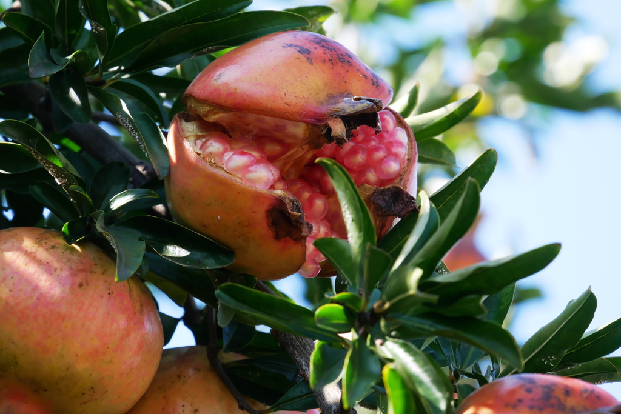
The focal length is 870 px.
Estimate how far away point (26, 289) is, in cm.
28.9
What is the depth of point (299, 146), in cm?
32.9
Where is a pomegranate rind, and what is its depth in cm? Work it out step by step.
Location: (289, 79)
Opposite edges: (188, 86), (384, 81)
Size in the image = sqrt((384 - 188)^2 + (86 - 81)^2) = 196 px
Real size: about 6.8 cm
Distance = focal length * real size / size in the image = 870 * 6.8 / 196 = 30.2 cm
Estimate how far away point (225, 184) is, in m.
0.292
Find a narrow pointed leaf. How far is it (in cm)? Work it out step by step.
Location: (273, 311)
Opposite edges: (218, 289), (338, 339)
Size in the image = sqrt((338 - 218)^2 + (339 - 289)^2) = 130 px
Real size: about 4.0 cm
Distance = focal length * real size / size in the image = 870 * 4.0 / 130 = 26.8 cm
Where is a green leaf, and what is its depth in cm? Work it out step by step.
Location: (213, 37)
Opposite edges: (125, 69), (302, 17)
Size in the image = sqrt((302 - 125)^2 + (69 - 17)^2) = 184 px
Real size: about 7.2 cm
Distance = focal length * real size / size in the image = 870 * 7.2 / 184 = 34.0 cm
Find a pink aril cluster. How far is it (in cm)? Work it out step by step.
Location: (313, 177)
Opposite edges: (205, 159), (401, 170)
Size in the image = sqrt((401 - 205)^2 + (170 - 159)^2) = 196 px
Real size: about 7.3 cm
Distance = focal length * real size / size in the image = 870 * 7.3 / 196 = 32.4 cm
